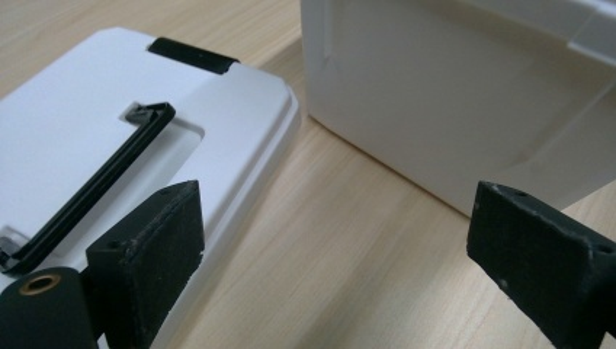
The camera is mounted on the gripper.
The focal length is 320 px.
1. What's the z-distance of the lid seen at (x=80, y=131) from the camera, in inches?
7.6 inches
2. camera-to-point at (x=286, y=191) minus camera-to-point at (x=329, y=25), in inches?
1.9 inches
3. Estimate the camera's range to the box wall seen at (x=449, y=93). Give it in inches.
5.3 inches
4. How far is the lid seen at (x=80, y=131) to the point at (x=175, y=96), in inches?
2.3 inches
5. Which is closer to the camera if you compare the point at (x=137, y=314) and the point at (x=175, y=96)?
The point at (x=137, y=314)
